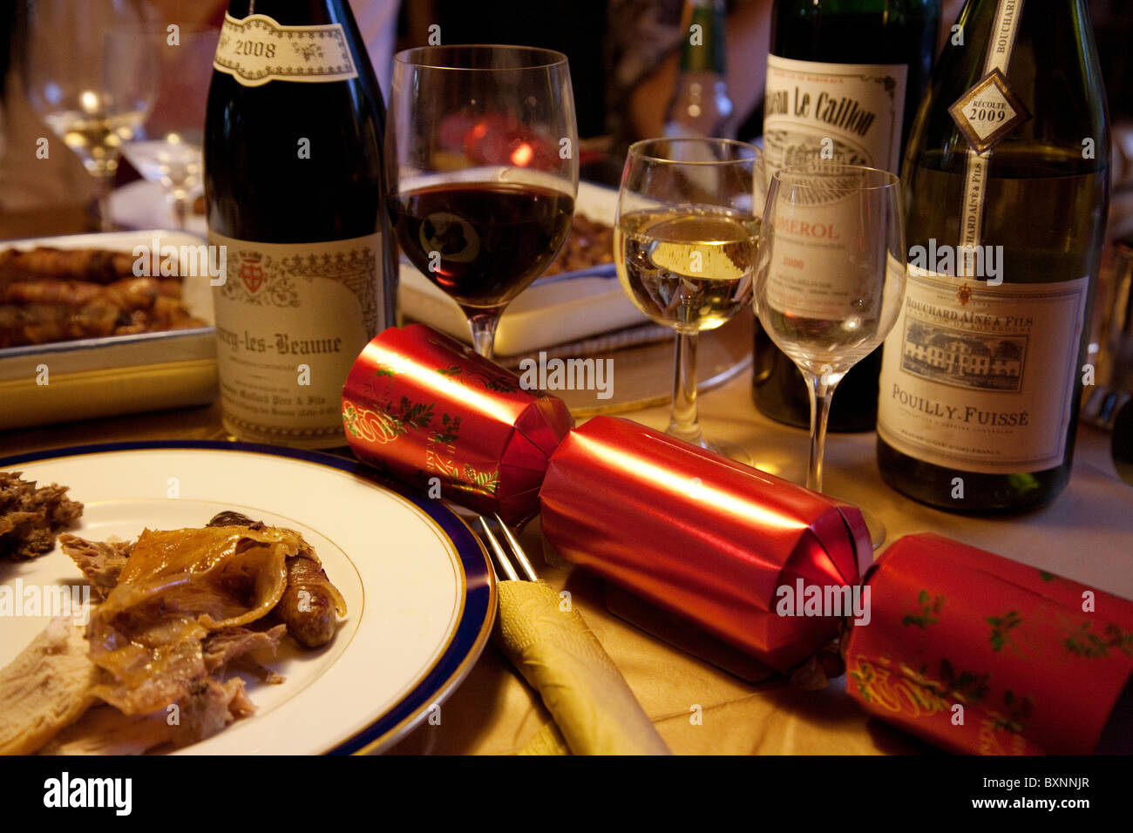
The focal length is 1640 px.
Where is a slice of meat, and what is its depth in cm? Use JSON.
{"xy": [155, 724], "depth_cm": 51.1}
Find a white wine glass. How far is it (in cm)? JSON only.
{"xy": [830, 277], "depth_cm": 60.8}
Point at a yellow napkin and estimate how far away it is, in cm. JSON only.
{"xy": [573, 674], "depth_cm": 52.6}
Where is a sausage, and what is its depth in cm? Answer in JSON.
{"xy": [301, 591], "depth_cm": 55.5}
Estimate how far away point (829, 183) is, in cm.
60.7
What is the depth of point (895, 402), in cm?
68.9
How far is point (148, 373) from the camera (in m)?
0.745
